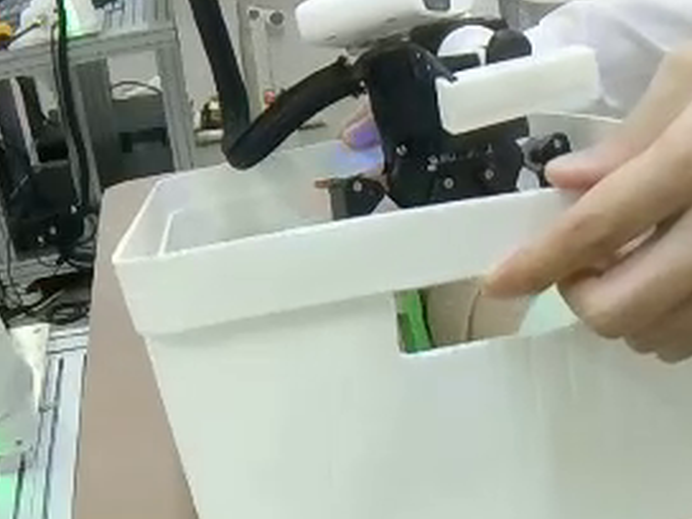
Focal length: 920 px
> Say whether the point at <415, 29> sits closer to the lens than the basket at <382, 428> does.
No
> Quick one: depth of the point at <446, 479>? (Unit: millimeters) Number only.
370
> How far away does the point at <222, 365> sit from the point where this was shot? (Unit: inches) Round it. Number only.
13
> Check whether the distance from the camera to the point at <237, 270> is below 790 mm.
Yes
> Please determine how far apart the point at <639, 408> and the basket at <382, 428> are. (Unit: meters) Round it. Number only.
0.11
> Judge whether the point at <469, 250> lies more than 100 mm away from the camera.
Yes
